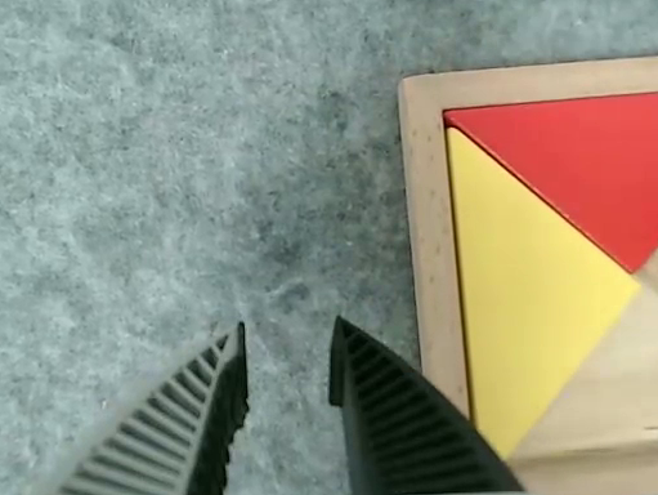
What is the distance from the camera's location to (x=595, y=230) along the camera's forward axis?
161mm

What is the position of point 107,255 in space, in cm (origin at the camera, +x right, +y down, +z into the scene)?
(-6.2, 0.2, 16.1)

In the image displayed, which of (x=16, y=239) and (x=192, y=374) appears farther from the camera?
(x=16, y=239)

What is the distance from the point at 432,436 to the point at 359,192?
0.086 m

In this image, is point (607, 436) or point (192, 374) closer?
point (192, 374)

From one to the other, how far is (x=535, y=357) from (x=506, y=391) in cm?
1.2

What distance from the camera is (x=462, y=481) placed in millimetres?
84

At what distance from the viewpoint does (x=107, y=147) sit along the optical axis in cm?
16.1

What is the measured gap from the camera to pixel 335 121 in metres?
0.166

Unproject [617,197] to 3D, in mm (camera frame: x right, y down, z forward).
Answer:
(78, -13, 162)

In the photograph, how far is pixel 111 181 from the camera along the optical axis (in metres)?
0.161

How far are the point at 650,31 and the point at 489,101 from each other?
0.180ft

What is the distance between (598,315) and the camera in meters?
0.160

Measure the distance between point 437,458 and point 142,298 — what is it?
0.101 metres

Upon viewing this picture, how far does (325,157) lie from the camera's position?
165mm

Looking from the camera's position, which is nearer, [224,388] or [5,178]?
[224,388]

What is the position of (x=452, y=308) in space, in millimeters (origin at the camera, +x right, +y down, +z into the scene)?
(33, 16, 157)

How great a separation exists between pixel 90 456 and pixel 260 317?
0.268 ft

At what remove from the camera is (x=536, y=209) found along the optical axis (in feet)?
0.526

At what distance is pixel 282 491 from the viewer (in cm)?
16.3
